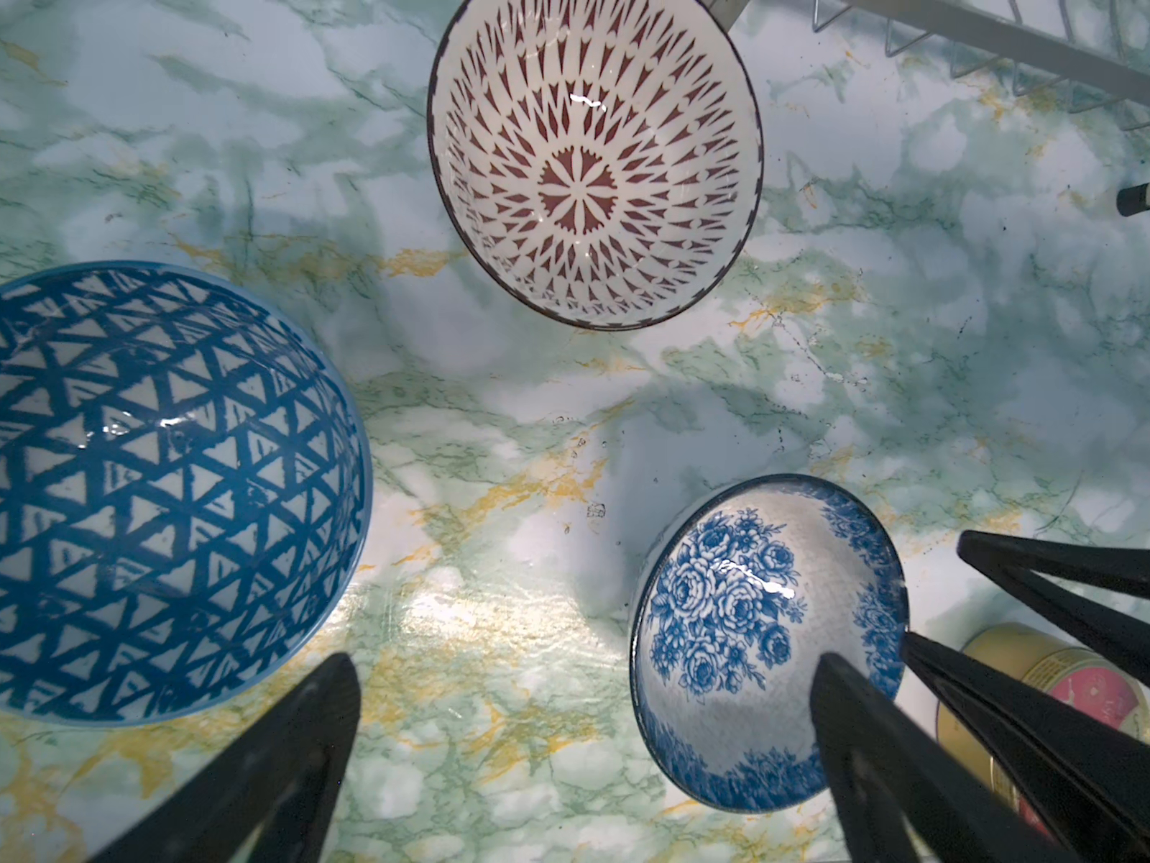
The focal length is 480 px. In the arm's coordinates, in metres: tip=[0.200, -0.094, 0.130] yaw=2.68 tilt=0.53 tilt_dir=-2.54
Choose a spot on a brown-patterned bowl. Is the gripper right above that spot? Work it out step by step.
Brown-patterned bowl: at (598, 136)
Spot straight below the gripper: (499, 526)
Gap right in the picture ≈ 0.040 m
Gap up in the picture ≈ 0.154 m
Picture right, in the arm's axes = (cos(yaw), sin(yaw)) = (cos(2.68), sin(2.68)) = (-0.895, 0.445)
Picture up, in the arm's axes = (-sin(yaw), cos(yaw)) = (-0.445, -0.895)
Move = gap right × picture right + gap up × picture up = 0.040 × (-0.895, 0.445) + 0.154 × (-0.445, -0.895) = (-0.104, -0.120) m
Target = tip + move = (0.200, -0.094) + (-0.104, -0.120) = (0.096, -0.214) m
Length of the move = √((-0.104)² + (-0.120)²) = 0.159 m
Lined up (within 0.02 m)? 0.159 ≥ 0.02, so no
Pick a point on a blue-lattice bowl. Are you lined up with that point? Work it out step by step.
Blue-lattice bowl: at (118, 454)
Spot straight below the gripper: (499, 526)
Gap right in the picture ≈ -0.131 m
Gap up in the picture ≈ 0.034 m
Picture right, in the arm's axes = (cos(yaw), sin(yaw)) = (cos(2.68), sin(2.68)) = (-0.895, 0.445)
Picture up, in the arm's axes = (-sin(yaw), cos(yaw)) = (-0.445, -0.895)
Move = gap right × picture right + gap up × picture up = -0.131 × (-0.895, 0.445) + 0.034 × (-0.445, -0.895) = (0.102, -0.089) m
Target = tip + move = (0.200, -0.094) + (0.102, -0.089) = (0.302, -0.183) m
Length of the move = √(0.102² + (-0.089)²) = 0.135 m
Lined up (within 0.02 m)? 0.135 ≥ 0.02, so no
